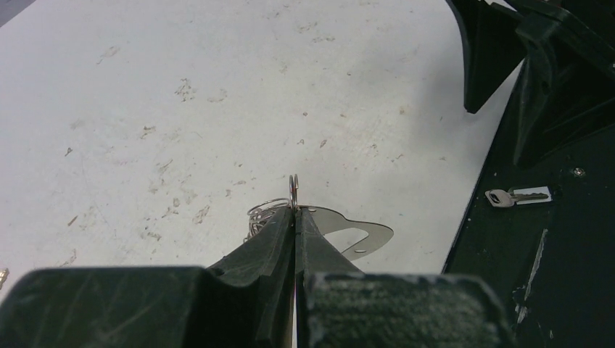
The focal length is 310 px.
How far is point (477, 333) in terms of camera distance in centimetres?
2.9

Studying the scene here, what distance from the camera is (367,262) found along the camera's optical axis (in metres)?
0.28

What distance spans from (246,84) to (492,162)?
28.9 centimetres

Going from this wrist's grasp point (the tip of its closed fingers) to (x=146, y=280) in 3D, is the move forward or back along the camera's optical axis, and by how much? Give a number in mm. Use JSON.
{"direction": "back", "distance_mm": 117}

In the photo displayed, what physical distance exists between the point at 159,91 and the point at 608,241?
496mm

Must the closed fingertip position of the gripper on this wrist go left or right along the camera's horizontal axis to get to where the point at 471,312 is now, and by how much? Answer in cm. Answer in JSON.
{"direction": "right", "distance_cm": 2.1}

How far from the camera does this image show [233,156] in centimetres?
34.5

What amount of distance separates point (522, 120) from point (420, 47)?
20.9 cm

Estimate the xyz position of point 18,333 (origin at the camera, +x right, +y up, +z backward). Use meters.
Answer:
(-0.027, -0.015, -0.030)

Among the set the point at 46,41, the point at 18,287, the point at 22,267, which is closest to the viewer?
the point at 18,287

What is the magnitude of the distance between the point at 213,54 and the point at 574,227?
0.44 metres

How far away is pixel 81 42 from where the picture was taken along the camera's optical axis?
1.470ft

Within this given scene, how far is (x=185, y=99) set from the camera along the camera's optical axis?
0.39 metres

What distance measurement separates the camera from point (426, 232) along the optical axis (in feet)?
0.96

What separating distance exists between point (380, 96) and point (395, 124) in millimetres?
41

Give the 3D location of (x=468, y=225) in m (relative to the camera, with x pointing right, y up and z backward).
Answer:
(0.153, -0.044, -0.292)

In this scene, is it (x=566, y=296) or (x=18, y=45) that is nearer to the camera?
(x=566, y=296)

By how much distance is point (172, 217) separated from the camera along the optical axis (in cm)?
32.0

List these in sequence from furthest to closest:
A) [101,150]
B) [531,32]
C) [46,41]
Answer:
[46,41], [101,150], [531,32]

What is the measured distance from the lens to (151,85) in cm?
40.0

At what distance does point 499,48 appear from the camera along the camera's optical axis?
27.0 centimetres

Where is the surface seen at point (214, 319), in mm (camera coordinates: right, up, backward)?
(-12, -19, -42)

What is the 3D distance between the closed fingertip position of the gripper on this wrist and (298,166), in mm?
186

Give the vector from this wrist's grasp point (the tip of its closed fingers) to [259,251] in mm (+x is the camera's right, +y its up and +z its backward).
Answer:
(-8, -4, 59)

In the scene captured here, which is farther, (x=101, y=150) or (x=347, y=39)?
(x=347, y=39)

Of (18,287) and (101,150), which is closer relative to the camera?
(18,287)

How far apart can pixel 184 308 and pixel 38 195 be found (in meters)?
0.42
